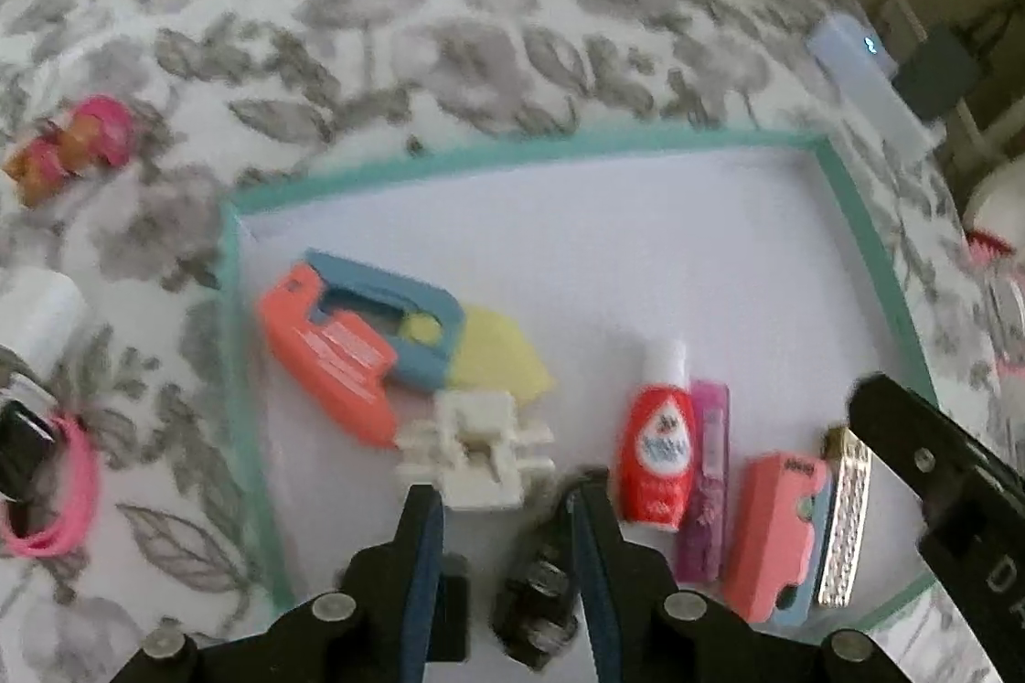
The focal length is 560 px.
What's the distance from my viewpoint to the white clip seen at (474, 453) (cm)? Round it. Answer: 17 cm
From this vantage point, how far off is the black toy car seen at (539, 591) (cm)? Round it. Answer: 17 cm
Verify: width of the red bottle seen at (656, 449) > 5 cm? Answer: No
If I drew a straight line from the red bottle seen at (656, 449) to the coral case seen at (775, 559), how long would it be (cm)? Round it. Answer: 7 cm
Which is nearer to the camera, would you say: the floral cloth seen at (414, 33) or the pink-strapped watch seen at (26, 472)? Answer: The pink-strapped watch
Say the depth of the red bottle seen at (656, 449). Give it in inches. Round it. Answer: 8 in
